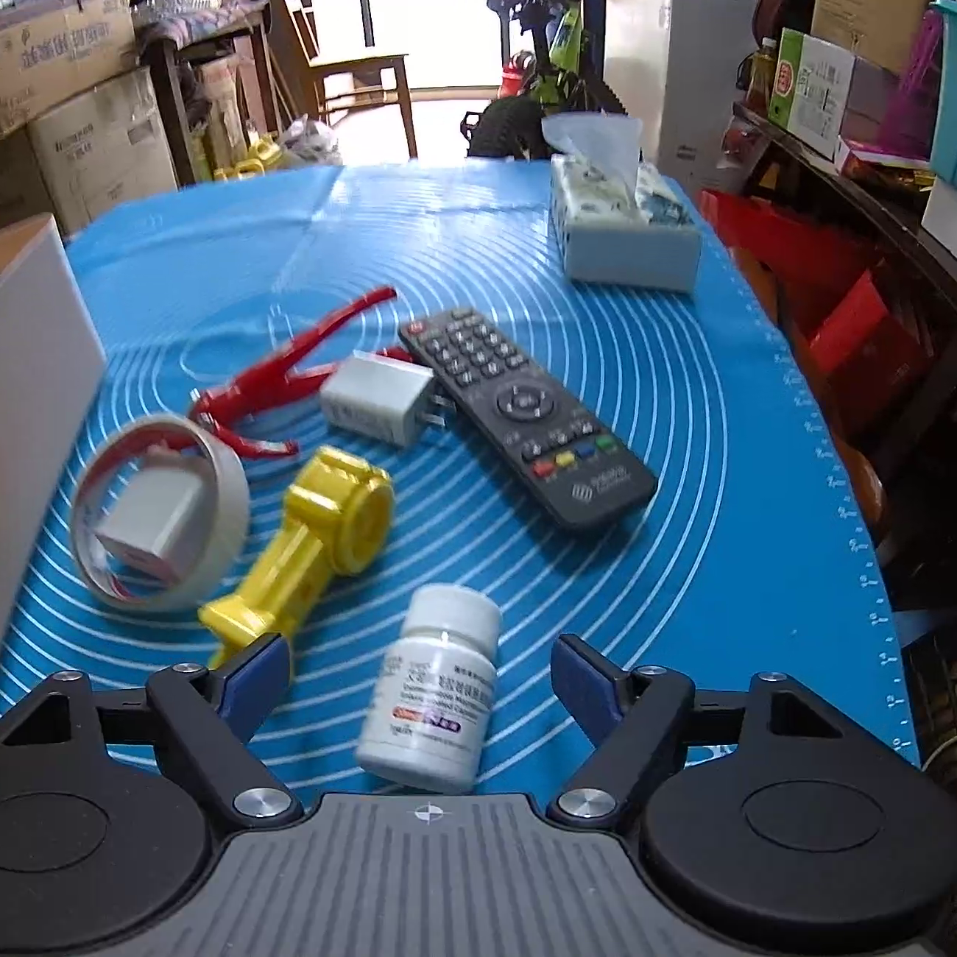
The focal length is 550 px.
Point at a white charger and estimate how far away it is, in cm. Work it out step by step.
Pixel: (376, 397)
Endpoints: (327, 380), (427, 411)
Span in the image = √((427 − 327)² + (411 − 380)²) = 105 px
Physical span ≈ 5.0 cm
Depth = focal length × physical span ÷ span in the image = 550 × 5.0 ÷ 105 = 26.2 cm
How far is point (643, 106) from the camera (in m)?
1.10
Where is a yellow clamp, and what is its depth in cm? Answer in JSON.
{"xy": [339, 503], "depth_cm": 18.7}
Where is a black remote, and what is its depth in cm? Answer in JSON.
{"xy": [584, 476], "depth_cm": 21.0}
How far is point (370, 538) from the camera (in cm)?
21.1
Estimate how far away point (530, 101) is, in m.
0.60
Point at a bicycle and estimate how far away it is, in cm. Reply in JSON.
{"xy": [564, 81], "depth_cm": 72.5}
